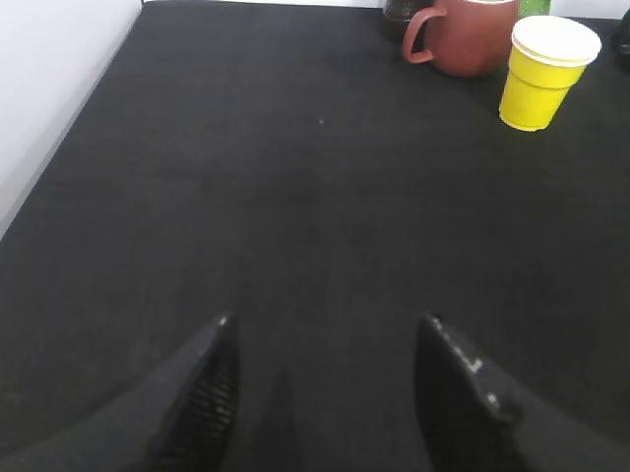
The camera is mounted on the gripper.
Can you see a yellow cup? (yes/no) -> Yes
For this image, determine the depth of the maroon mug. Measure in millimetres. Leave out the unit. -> 477
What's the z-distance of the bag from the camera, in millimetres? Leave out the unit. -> Can't see any bag
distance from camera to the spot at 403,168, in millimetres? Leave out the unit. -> 428
